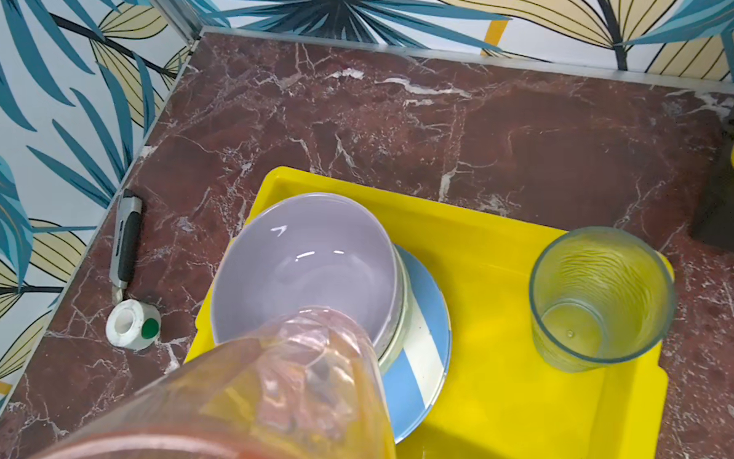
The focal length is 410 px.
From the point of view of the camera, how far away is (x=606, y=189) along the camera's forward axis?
418mm

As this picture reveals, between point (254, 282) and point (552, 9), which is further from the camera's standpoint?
point (552, 9)

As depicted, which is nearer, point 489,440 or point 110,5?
point 489,440

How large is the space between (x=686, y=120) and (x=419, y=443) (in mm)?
410

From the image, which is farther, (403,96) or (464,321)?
(403,96)

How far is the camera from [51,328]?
58.4 cm

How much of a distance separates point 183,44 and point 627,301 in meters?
0.79

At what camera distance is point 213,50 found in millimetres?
698

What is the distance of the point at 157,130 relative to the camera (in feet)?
2.19

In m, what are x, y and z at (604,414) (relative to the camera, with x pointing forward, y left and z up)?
(0.319, -0.197, -0.144)

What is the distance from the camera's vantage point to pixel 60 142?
0.64 metres

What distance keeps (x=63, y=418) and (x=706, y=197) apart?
0.73 meters

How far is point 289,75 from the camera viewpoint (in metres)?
0.62

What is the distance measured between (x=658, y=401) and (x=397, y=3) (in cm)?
49.4

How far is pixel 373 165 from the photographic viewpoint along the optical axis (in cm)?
52.0

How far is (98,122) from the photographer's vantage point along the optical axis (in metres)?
0.68

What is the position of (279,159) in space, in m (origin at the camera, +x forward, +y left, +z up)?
(0.572, 0.114, 0.084)

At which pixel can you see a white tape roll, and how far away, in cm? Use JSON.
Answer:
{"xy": [133, 326], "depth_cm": 50.6}

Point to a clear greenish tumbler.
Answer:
(602,299)
